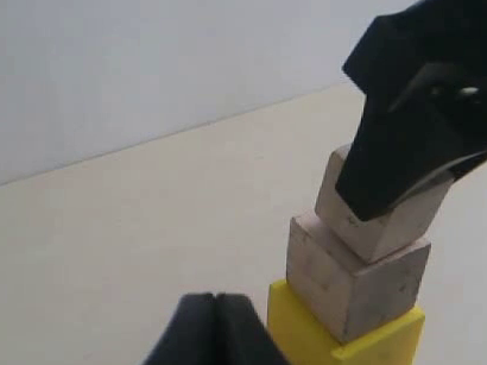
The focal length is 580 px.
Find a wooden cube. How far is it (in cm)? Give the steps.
Position in the image: (354, 296)
Edge pixels: (286, 267), (415, 298)
Apparent size = sqrt((415 - 286)^2 + (298 - 267)^2) = 133 px
Real size: about 6.8 cm
Depth = focal length * real size / apparent size = 580 * 6.8 / 133 = 29.7 cm
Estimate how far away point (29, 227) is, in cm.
59.7
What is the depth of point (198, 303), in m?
0.11
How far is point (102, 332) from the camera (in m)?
0.49
